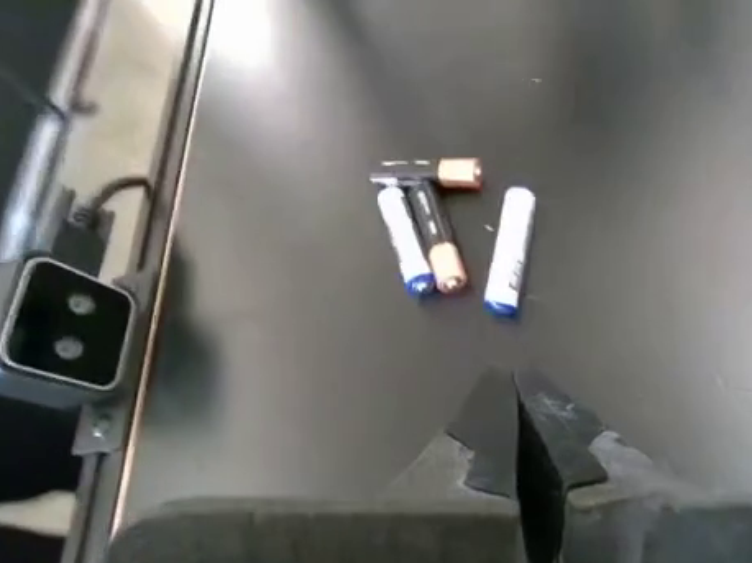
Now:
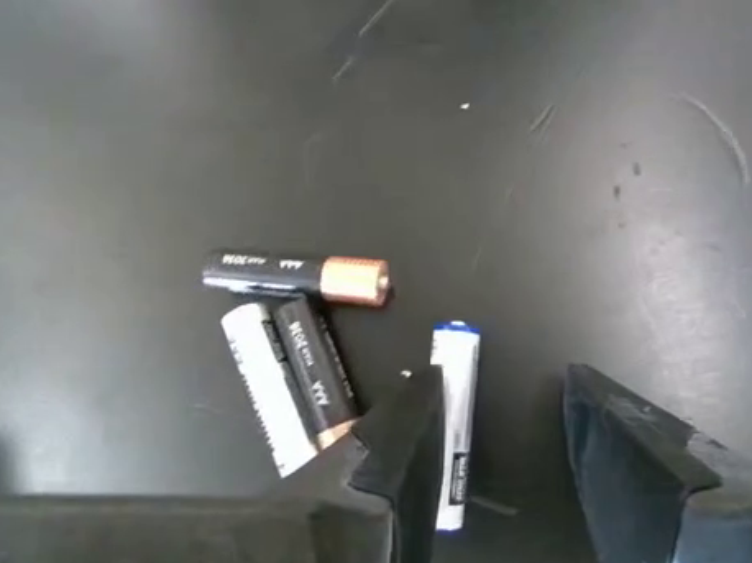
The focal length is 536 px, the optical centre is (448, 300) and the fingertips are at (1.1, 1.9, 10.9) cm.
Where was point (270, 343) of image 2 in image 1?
[405, 208]
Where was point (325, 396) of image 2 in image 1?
[435, 229]
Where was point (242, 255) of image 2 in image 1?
[393, 160]
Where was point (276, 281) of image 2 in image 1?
[413, 176]
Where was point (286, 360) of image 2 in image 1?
[414, 215]
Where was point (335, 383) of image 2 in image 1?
[442, 225]
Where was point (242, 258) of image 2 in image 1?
[393, 162]
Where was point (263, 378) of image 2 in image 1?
[400, 228]
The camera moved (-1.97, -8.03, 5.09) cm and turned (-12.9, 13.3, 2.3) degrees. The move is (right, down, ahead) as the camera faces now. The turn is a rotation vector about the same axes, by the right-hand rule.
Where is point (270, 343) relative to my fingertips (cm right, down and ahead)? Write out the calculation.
Match in image 1: (405, 208)
Lens distortion: small
Corrected for the turn = (405, 208) rotated by (12.9, -13.3, -2.3) degrees = (260, 72)
Shift in y = 72 − 343 = -271 px
Pixels from centre = 72 − 300 = -228 px
Depth = (focal length × move down − pixels from centre × move ahead) ÷ shift = (536 × (-8.03) − (-228) × 5.09) ÷ (-271) = (-4304.08 − (-1160.52)) ÷ (-271) = -3143.56 ÷ (-271) = 11.6 cm
Right of the camera = (x − centre x) × depth ÷ focal length = (270 − 448) × 11.6 ÷ 536 = -3.9 cm
Down from the camera = (y − centre y) × depth ÷ focal length = (343 − 300) × 11.6 ÷ 536 = 0.9 cm
From the fingertips = (right, down, depth) − fingertips = (-3.9, 0.9, 11.6) − (1.1, 1.9, 10.9) = (-5.0, -1.0, 0.7) cm
Would the fingertips close on that exact spot? maybe
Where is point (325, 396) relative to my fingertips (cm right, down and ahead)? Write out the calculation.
Match in image 1: (435, 229)
Lens distortion: small
Corrected for the turn = (435, 229) rotated by (12.9, -13.3, -2.3) degrees = (297, 98)
Shift in y = 98 − 396 = -298 px
Pixels from centre = 98 − 300 = -202 px
Depth = (focal length × move down − pixels from centre × move ahead) ÷ shift = (536 × (-8.03) − (-202) × 5.09) ÷ (-298) = (-4304.08 − (-1028.18)) ÷ (-298) = -3275.9 ÷ (-298) = 11.0 cm
Right of the camera = (x − centre x) × depth ÷ focal length = (325 − 448) × 11.0 ÷ 536 = -2.5 cm
Down from the camera = (y − centre y) × depth ÷ focal length = (396 − 300) × 11.0 ÷ 536 = 2.0 cm
From the fingertips = (right, down, depth) − fingertips = (-2.5, 2.0, 11.0) − (1.1, 1.9, 10.9) = (-3.6, 0.1, 0.1) cm
Would the fingertips close on that exact spot? maybe
